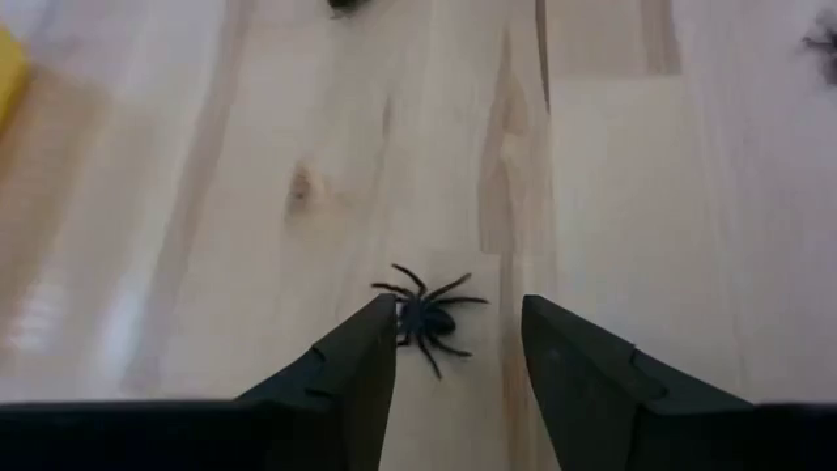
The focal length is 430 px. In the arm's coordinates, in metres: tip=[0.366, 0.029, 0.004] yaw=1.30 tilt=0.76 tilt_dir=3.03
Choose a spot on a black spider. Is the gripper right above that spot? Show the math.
Black spider: at (425, 314)
Going straight down, the gripper lands at: (464, 323)
Offset right in the image: about -0.011 m
Offset up in the image: about 0.002 m
Image right, in the arm's axes = (cos(yaw), sin(yaw)) = (cos(1.30), sin(1.30)) = (0.267, 0.964)
Image up, in the arm's axes = (-sin(yaw), cos(yaw)) = (-0.964, 0.267)
Move = offset right * image right + offset up * image up = -0.011 * (0.267, 0.964) + 0.002 * (-0.964, 0.267) = (-0.005, -0.010) m
New position = tip + move = (0.366, 0.029) + (-0.005, -0.010) = (0.361, 0.019) m
Distance to move = sqrt((-0.005)^2 + (-0.010)^2) = 0.011 m
Lined up (within 0.02 m)? 0.011 < 0.02, so yes
